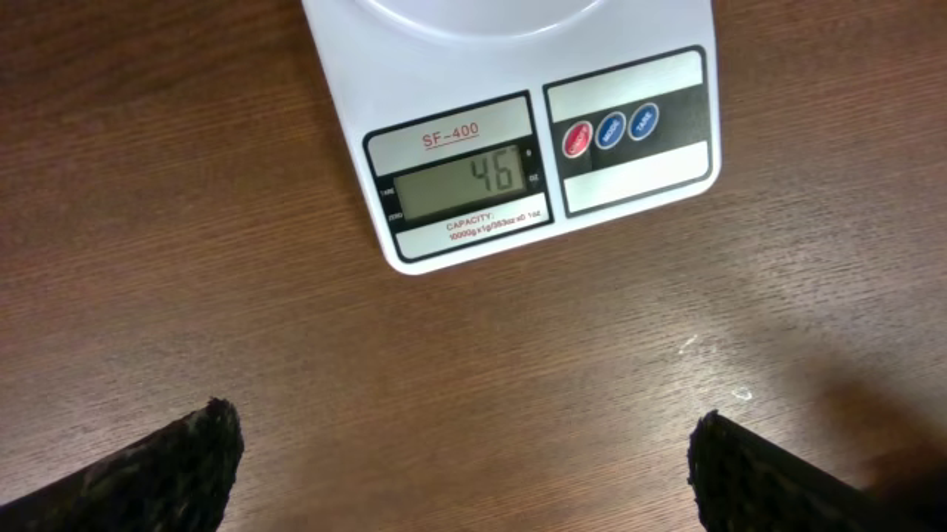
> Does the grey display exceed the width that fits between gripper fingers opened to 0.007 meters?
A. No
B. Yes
B
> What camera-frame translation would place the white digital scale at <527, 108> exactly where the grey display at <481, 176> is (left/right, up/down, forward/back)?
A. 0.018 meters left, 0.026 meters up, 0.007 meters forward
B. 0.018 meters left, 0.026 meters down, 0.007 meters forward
B
